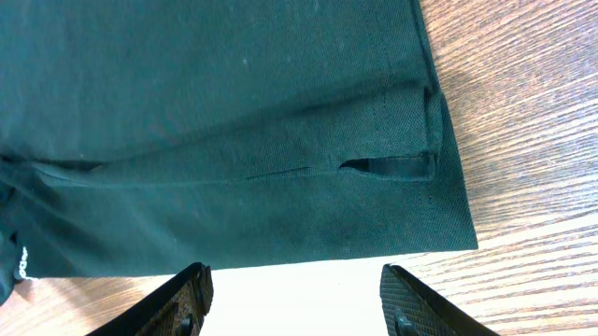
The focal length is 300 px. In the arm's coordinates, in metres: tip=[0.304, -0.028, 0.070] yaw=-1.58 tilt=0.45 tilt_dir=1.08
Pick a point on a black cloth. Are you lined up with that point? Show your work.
Black cloth: pixel (227, 136)
Going straight down, the gripper lands at: (354, 199)
Gap right in the image ≈ -0.084 m
Gap up in the image ≈ 0.030 m
Image right, in the arm's axes = (cos(yaw), sin(yaw)) = (cos(-1.58), sin(-1.58)) = (-0.009, -1.000)
Image up, in the arm's axes = (-sin(yaw), cos(yaw)) = (1.000, -0.009)
Move = gap right · image right + gap up · image up = -0.084 · (-0.009, -1.000) + 0.030 · (1.000, -0.009) = (0.031, 0.084) m
Goal = tip + move = (0.304, -0.028) + (0.031, 0.084) = (0.335, 0.056) m
Length of the move = √(0.031² + 0.084²) = 0.090 m
Lined up (within 0.02 m)? 0.090 ≥ 0.02, so no
